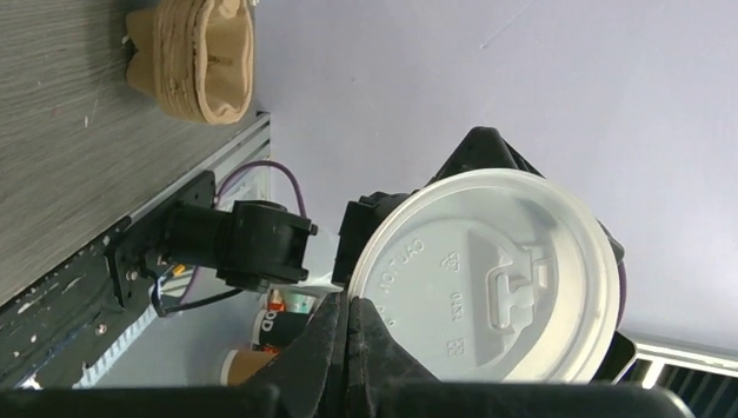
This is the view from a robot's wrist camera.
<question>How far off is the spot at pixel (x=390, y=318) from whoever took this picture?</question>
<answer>0.156 metres</answer>
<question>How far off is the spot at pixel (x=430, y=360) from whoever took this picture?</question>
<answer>0.162 metres</answer>
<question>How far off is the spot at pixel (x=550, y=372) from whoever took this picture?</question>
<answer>0.168 metres</answer>
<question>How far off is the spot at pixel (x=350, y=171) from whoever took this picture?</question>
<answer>0.809 metres</answer>
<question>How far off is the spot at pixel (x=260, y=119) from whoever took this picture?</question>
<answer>0.771 metres</answer>
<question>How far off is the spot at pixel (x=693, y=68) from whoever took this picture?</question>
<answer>0.660 metres</answer>
